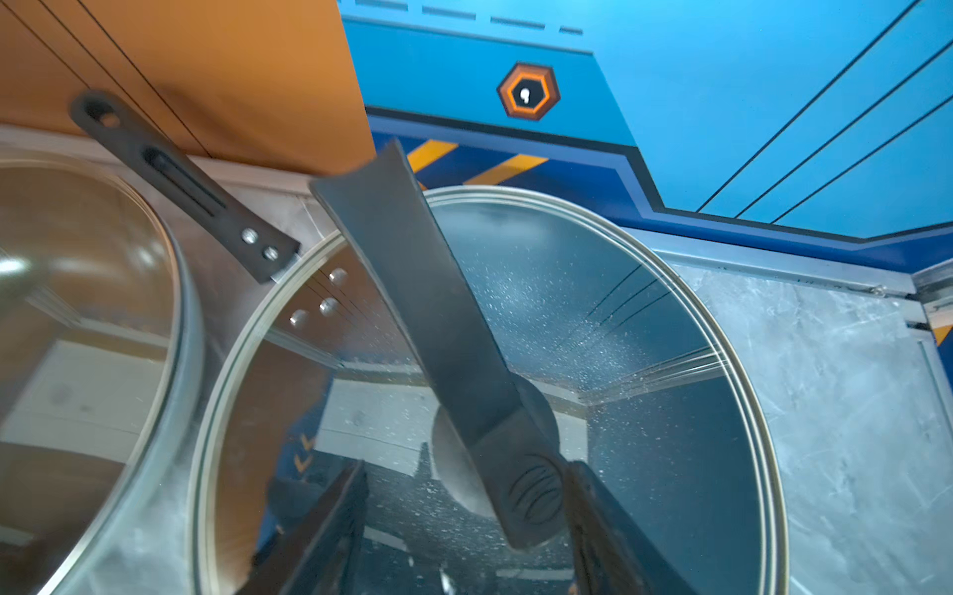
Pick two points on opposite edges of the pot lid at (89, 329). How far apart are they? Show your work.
True span ≈ 22.9 cm
Edges: (89, 165), (89, 545)
Span in pixels = 545 - 165 = 380 px
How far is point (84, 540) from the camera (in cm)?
15.9
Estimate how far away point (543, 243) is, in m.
0.254
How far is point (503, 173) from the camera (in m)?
0.329
